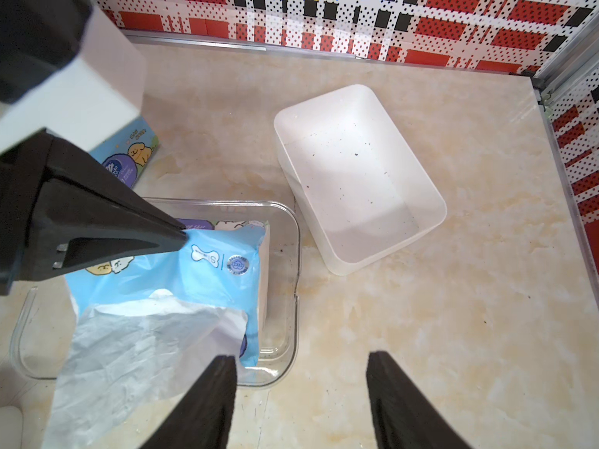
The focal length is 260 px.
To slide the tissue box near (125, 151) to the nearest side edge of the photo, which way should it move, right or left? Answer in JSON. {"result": "left"}
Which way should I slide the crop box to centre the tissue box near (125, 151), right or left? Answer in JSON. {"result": "left"}
